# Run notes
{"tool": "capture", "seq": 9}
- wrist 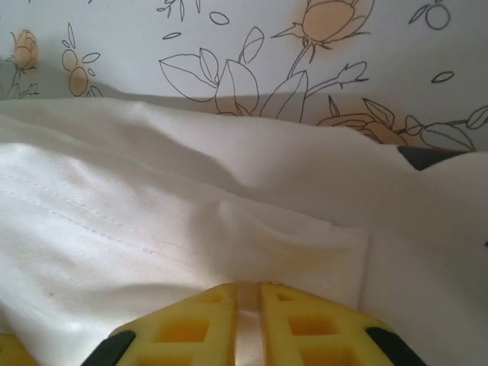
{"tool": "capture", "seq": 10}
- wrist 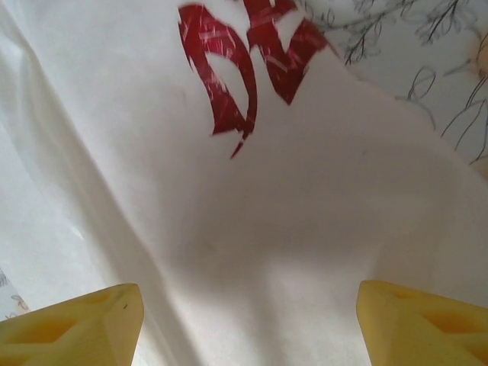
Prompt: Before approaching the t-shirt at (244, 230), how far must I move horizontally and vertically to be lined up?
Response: left 2 mm and up 4 mm

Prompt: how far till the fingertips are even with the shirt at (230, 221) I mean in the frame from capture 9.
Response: 10 mm

